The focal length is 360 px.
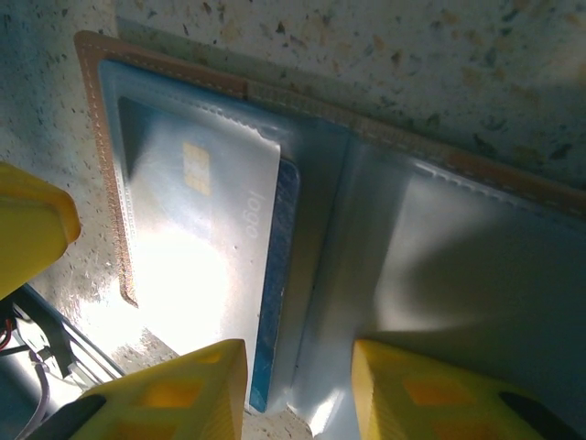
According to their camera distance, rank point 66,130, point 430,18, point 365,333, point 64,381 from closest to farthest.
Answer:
1. point 430,18
2. point 365,333
3. point 66,130
4. point 64,381

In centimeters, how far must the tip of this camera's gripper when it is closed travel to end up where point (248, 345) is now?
1.6

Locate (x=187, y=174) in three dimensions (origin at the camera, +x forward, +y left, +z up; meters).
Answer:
(0.085, 0.025, 0.012)

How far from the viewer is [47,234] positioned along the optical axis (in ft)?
0.317

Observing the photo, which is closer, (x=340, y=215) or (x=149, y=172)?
(x=340, y=215)

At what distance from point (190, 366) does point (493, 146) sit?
7.1 centimetres

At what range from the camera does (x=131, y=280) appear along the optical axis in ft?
0.504

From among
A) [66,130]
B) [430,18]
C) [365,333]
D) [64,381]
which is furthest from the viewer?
[64,381]

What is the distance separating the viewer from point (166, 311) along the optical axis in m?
0.123

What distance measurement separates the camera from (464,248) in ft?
0.202

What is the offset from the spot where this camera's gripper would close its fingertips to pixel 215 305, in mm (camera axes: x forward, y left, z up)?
(9, 24, 11)

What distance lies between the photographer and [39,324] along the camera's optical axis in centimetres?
27.2

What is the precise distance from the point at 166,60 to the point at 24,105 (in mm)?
101

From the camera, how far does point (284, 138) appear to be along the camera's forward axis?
0.066 m

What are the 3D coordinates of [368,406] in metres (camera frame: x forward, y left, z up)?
(0.075, -0.016, -0.038)

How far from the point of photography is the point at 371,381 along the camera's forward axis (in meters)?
0.071

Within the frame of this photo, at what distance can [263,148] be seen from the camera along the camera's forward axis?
2.72 inches

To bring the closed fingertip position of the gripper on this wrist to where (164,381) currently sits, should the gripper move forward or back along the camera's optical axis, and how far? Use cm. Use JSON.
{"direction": "back", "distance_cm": 2.3}

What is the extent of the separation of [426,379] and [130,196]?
0.090 meters

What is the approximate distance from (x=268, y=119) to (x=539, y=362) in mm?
66

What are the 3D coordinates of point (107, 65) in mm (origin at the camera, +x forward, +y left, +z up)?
(86, 45, 38)

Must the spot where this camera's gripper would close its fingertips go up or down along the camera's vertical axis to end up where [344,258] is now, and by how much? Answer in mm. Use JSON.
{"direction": "up", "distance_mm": 27}

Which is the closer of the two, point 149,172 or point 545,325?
point 545,325

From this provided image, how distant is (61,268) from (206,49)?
0.187 m

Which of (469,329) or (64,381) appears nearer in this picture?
(469,329)

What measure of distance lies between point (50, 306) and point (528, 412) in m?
0.304

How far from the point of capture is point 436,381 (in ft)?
0.228
